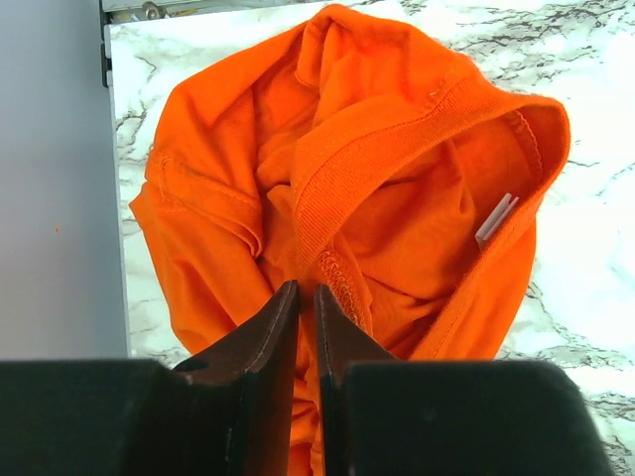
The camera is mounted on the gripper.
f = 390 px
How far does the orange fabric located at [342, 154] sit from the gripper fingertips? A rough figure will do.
5 cm
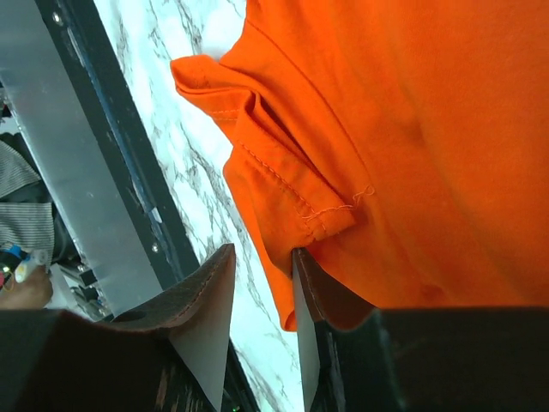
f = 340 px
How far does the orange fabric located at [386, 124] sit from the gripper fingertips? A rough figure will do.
7 cm
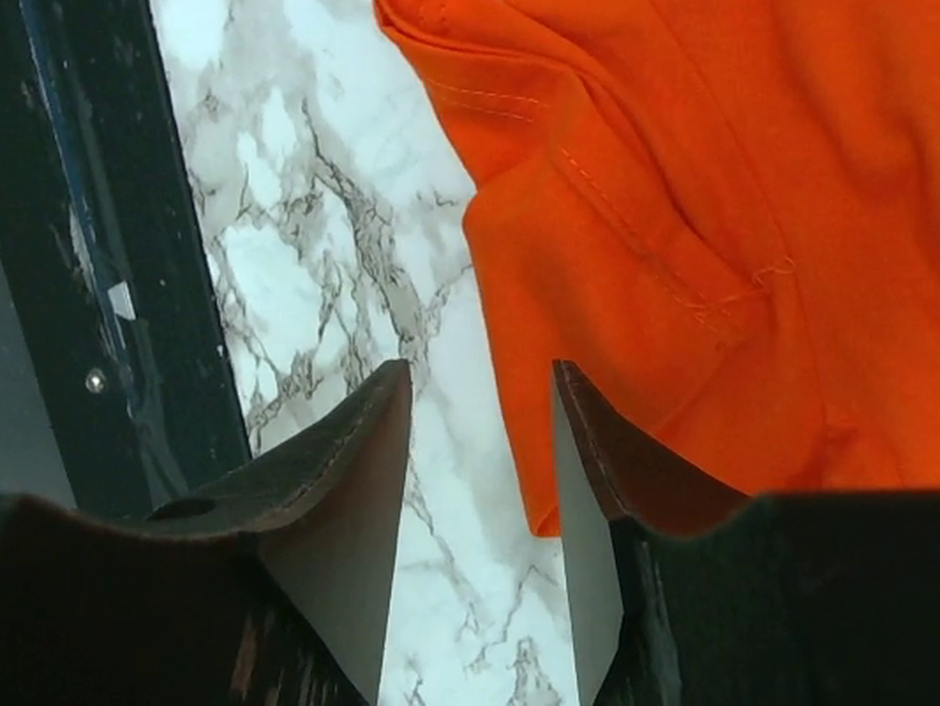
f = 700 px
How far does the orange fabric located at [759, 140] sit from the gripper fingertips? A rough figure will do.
9 cm
